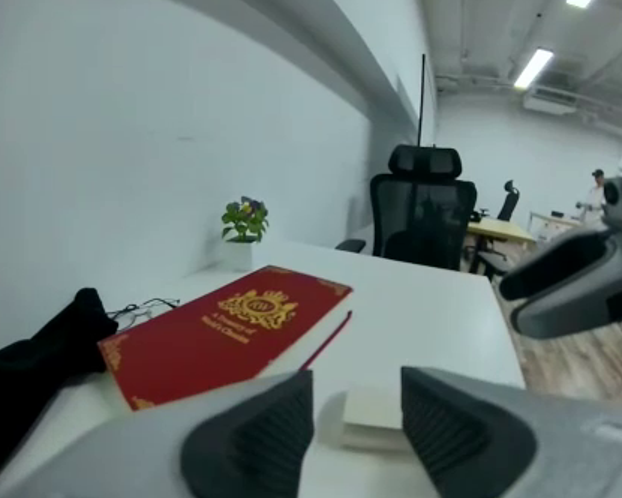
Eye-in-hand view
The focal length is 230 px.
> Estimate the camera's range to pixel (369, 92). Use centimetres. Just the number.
105.0
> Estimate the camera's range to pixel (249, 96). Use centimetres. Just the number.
50.1
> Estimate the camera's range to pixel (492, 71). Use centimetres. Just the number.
223.6
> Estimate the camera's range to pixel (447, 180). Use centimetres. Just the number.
89.2
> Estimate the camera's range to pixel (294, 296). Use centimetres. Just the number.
29.1
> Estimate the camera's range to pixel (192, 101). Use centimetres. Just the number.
39.2
